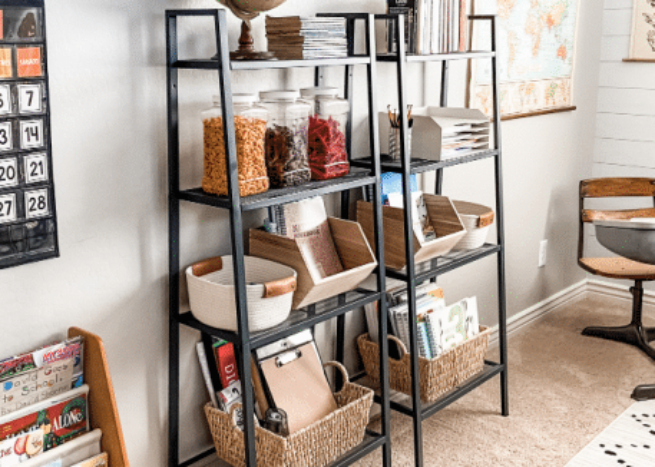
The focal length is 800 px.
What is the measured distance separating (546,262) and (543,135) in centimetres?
65

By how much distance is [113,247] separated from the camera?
199 cm

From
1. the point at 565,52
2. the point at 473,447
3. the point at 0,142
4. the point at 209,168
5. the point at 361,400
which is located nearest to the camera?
the point at 0,142

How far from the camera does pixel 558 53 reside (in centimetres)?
377

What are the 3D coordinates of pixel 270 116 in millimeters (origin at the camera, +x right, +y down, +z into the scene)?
(-152, -310, 2120)

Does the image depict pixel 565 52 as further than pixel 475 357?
Yes

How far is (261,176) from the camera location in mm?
2012

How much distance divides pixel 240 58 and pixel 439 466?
1485 millimetres

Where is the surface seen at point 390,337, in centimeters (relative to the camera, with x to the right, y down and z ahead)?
(21, 35, 273)

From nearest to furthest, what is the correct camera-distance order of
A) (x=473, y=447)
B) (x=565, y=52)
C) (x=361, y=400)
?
(x=361, y=400) < (x=473, y=447) < (x=565, y=52)

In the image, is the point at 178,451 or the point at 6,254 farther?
the point at 178,451

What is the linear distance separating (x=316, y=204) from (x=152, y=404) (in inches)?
29.1

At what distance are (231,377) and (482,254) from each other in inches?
41.1

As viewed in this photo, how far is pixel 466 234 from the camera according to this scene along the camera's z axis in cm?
283

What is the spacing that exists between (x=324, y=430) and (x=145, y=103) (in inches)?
39.4

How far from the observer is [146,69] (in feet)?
6.48

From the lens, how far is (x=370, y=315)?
9.30 feet

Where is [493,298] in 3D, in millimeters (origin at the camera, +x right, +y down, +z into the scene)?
(734, 287, 3660)

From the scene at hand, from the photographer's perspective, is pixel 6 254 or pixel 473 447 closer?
pixel 6 254

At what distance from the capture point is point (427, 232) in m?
2.86

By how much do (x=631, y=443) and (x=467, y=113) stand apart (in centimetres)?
125

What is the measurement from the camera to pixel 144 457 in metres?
2.17

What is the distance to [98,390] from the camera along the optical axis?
188 centimetres
